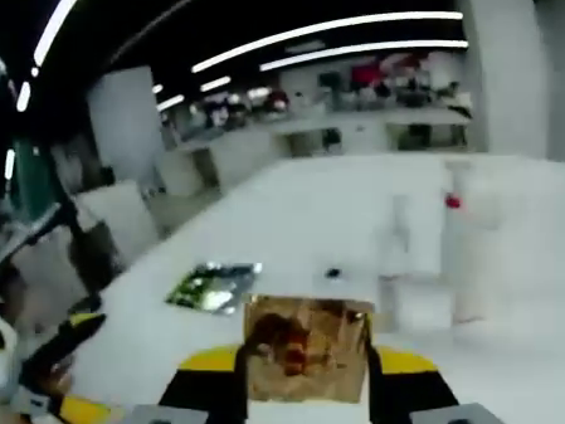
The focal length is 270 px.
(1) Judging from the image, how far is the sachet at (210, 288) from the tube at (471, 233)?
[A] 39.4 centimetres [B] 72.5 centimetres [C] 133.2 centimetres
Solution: A
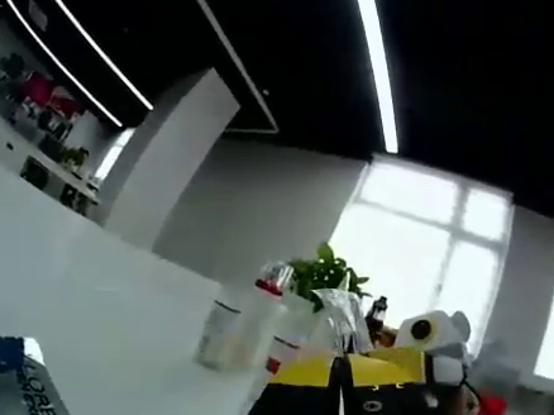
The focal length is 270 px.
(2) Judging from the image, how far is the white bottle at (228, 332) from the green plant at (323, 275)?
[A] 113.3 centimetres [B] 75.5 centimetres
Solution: B
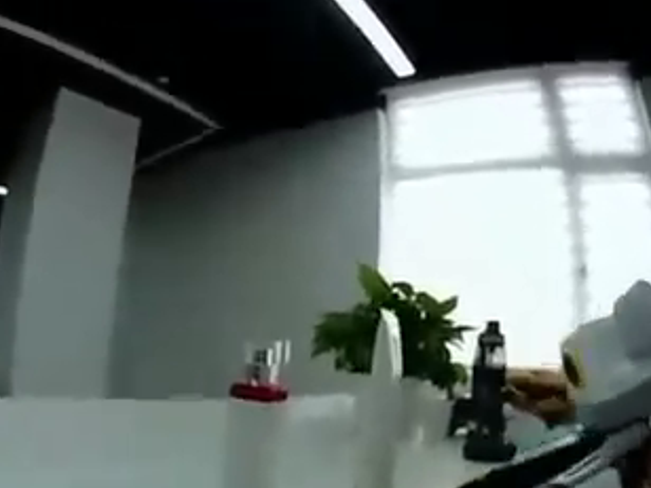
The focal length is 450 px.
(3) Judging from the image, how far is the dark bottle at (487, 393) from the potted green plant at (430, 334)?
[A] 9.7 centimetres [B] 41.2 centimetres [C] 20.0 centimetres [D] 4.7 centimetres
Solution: C
